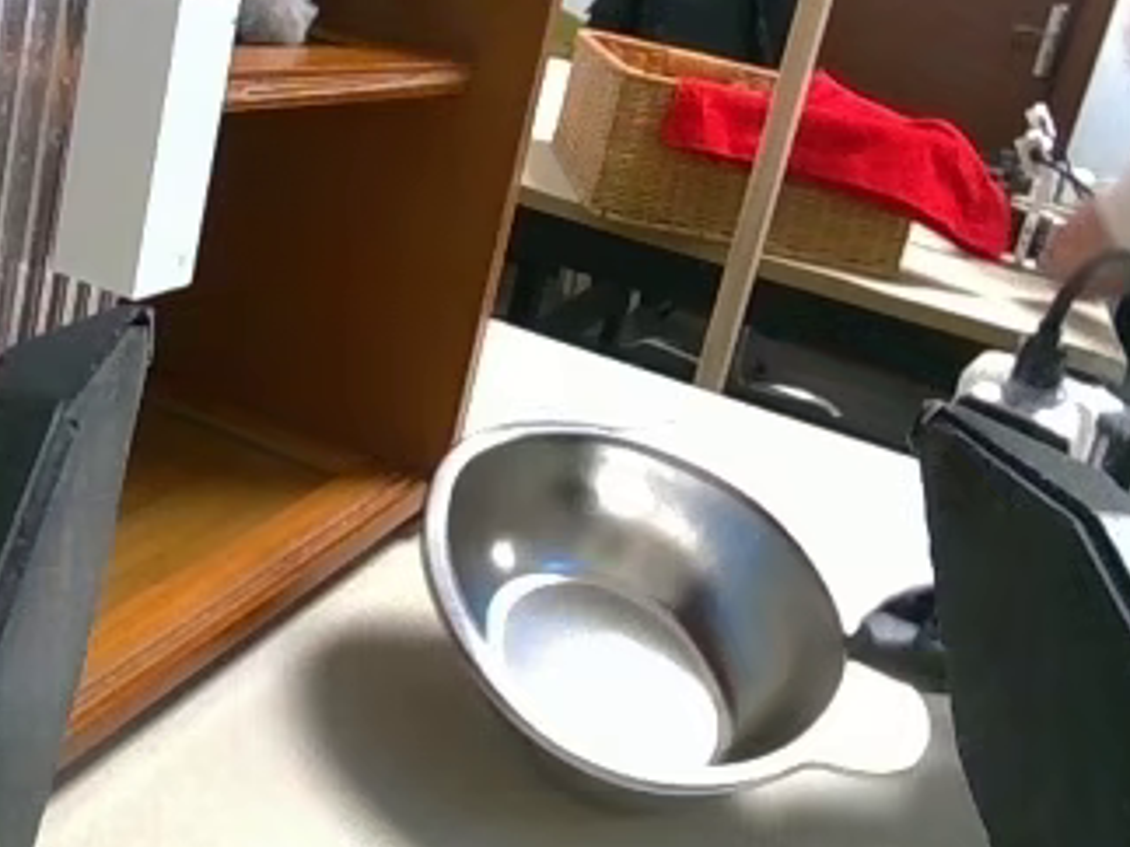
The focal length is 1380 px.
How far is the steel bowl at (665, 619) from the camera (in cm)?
41.8
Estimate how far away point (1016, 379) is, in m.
0.456
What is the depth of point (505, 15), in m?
0.466
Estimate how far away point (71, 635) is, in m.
0.090
